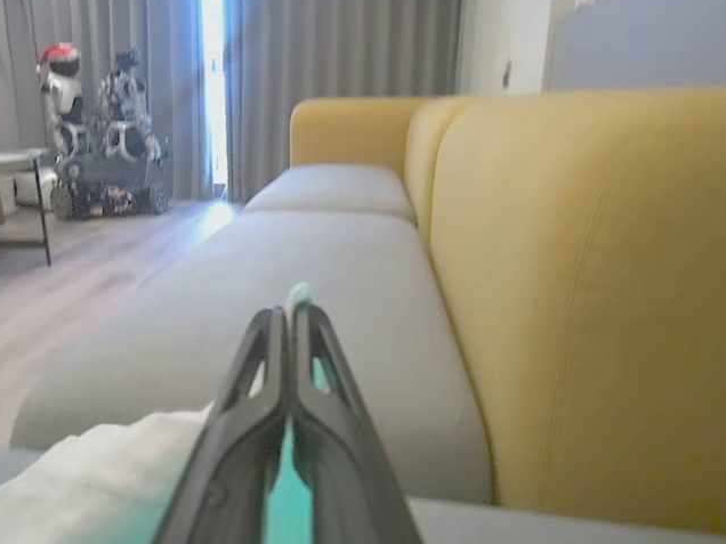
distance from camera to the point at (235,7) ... 351 cm.
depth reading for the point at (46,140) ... 364 cm.
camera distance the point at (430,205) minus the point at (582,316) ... 111 cm.
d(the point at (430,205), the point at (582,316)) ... 114 cm.
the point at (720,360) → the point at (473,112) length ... 91 cm.
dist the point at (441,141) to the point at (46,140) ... 325 cm.
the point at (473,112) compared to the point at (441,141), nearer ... The point at (473,112).
